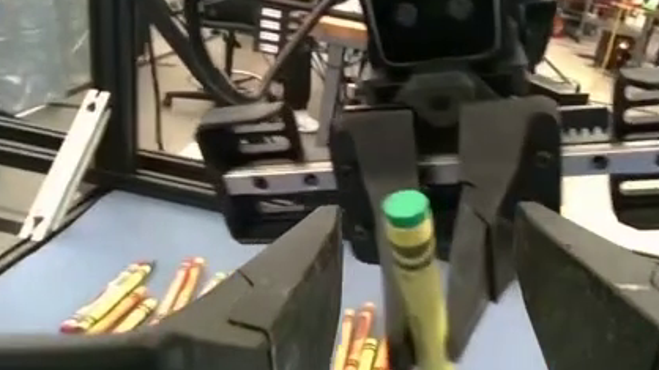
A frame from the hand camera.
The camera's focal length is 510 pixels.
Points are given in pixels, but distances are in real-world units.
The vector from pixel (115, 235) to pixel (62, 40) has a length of 271.2 cm.
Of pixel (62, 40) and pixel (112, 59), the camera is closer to pixel (112, 59).
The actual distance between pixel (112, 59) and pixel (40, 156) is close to 15.0 cm.
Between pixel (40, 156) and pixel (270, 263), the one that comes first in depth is pixel (270, 263).
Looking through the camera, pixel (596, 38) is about 445.2 cm away.
